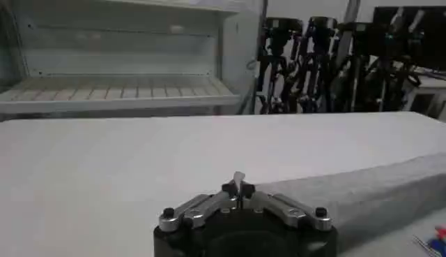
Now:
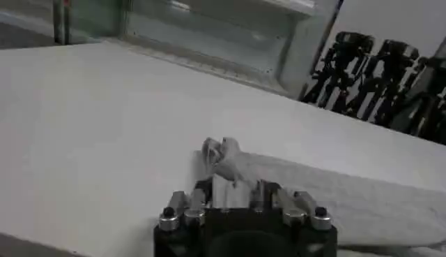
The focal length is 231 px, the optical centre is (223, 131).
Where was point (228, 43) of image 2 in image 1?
[157, 55]
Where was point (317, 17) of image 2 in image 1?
[244, 12]
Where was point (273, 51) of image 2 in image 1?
[206, 51]
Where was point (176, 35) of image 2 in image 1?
[95, 62]
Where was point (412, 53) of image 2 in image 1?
[333, 24]
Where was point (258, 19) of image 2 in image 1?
[181, 22]
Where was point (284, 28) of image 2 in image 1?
[211, 26]
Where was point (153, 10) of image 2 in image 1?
[55, 39]
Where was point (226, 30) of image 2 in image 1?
[150, 42]
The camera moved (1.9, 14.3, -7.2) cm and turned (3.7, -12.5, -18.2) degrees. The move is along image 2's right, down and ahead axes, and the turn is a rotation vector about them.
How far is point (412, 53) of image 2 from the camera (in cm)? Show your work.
Same point in image 1: (333, 24)
Lens distortion: small
Corrected for the turn = (333, 24) rotated by (-3.7, 12.5, 18.2) degrees = (430, 79)
Disparity in y = 79 - 53 = 26 px
Pixels from centre = 79 - 131 = -52 px
Depth = (focal length * move down - pixels from centre * move ahead) / disparity = (231 * 14.3 - (-52) * (-7.2)) / 26 = (3303.3 - 374.4) / 26 = 2928.9 / 26 = 112.7 cm
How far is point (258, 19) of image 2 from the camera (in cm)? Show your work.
Same point in image 1: (181, 22)
Lens distortion: small
Corrected for the turn = (181, 22) rotated by (-3.7, 12.5, 18.2) degrees = (264, 40)
Disparity in y = 40 - 19 = 21 px
Pixels from centre = 40 - 131 = -91 px
Depth = (focal length * move down - pixels from centre * move ahead) / disparity = (231 * 14.3 - (-91) * (-7.2)) / 21 = (3303.3 - 655.2) / 21 = 2648.1 / 21 = 126.1 cm
